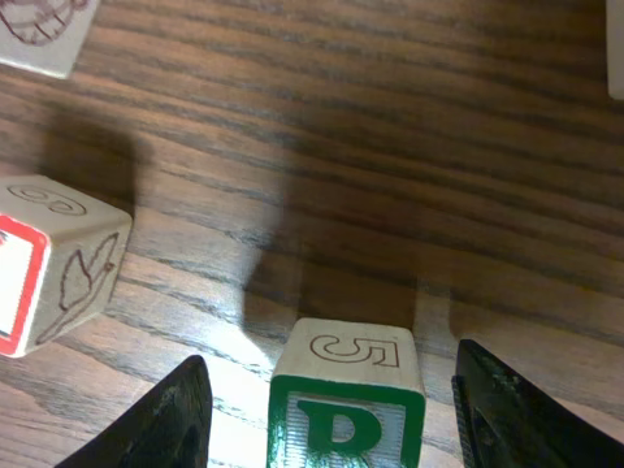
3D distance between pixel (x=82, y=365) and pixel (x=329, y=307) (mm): 75
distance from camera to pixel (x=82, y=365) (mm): 123
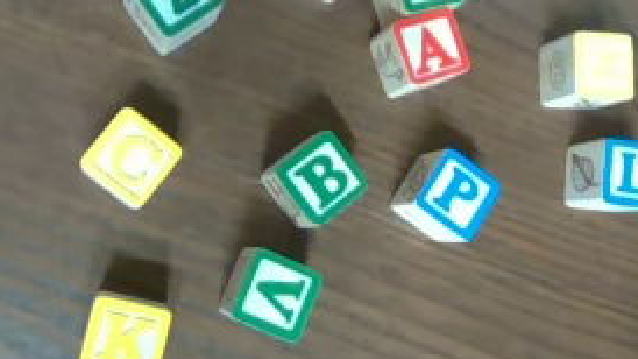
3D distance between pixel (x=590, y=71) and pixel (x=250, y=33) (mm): 155
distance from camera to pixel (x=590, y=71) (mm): 352
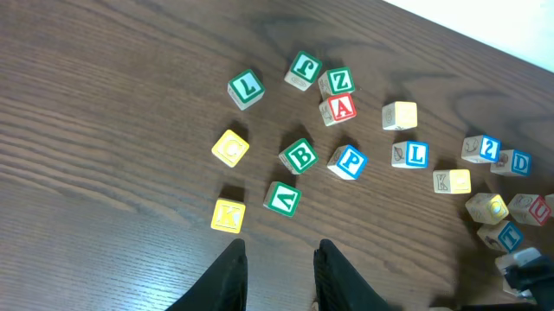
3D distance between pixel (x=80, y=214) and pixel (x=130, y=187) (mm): 55
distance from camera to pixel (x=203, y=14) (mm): 333
